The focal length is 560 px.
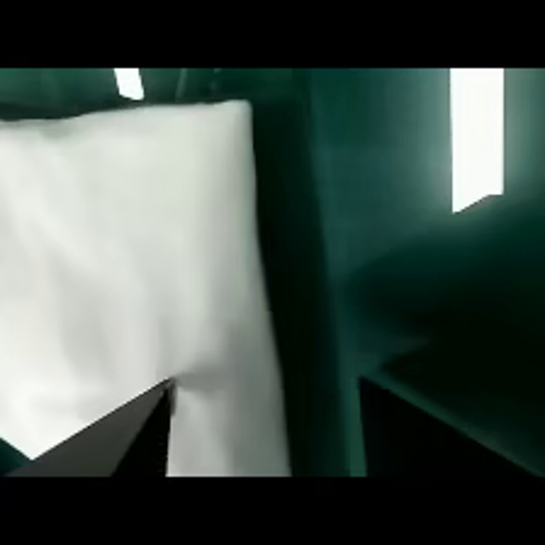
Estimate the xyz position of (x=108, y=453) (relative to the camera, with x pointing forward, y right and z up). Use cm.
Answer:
(12.0, -2.8, -3.3)

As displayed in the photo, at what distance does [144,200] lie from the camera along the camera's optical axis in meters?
0.159

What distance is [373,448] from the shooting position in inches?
6.12

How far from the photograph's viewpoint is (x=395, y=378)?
0.158m

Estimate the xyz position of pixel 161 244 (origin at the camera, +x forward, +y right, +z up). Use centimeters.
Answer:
(15.9, -2.1, 1.7)

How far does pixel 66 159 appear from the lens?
174 millimetres

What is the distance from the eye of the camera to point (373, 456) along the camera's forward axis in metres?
0.155

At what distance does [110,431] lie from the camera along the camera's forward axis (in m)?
0.130

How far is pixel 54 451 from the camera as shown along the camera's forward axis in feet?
0.397

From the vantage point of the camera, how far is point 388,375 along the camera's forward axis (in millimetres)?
159

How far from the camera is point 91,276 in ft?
0.575
